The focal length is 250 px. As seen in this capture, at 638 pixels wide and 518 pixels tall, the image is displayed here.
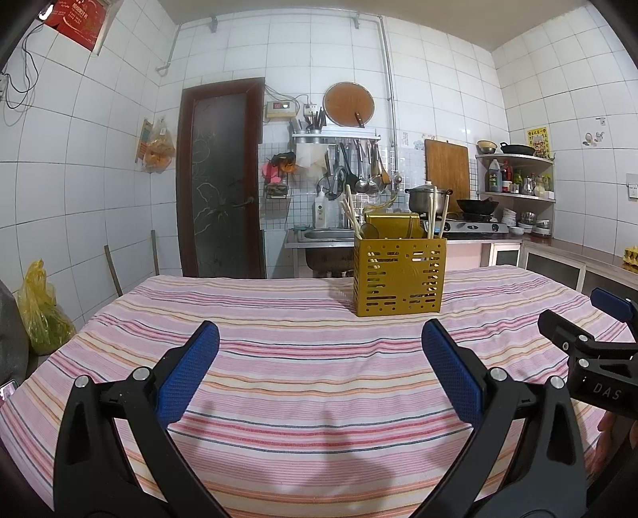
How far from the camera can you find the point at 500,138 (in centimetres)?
167.0

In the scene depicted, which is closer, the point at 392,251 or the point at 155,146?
the point at 392,251

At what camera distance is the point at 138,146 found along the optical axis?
1.260 m

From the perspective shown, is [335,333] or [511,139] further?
[511,139]

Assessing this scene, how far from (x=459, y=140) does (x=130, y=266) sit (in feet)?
8.658

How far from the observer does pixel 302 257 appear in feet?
4.139

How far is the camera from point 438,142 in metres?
1.616

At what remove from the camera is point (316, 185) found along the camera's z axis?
160.6 centimetres

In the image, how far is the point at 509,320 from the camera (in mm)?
311

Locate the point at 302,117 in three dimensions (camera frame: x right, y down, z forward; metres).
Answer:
(-0.109, -0.927, 1.493)

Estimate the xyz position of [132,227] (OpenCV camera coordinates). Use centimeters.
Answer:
(-125.8, -17.8, 131.4)

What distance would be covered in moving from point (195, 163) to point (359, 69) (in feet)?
4.641

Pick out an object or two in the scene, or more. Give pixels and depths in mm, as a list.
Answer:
- striped tablecloth [278,358]: 276 mm

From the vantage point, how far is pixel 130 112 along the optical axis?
1.074 metres

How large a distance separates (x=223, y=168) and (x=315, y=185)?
662mm

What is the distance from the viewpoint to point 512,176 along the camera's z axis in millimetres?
1528

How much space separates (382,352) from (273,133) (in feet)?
5.254

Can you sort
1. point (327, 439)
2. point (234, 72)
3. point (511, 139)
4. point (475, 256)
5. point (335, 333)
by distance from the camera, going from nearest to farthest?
point (327, 439)
point (335, 333)
point (475, 256)
point (234, 72)
point (511, 139)
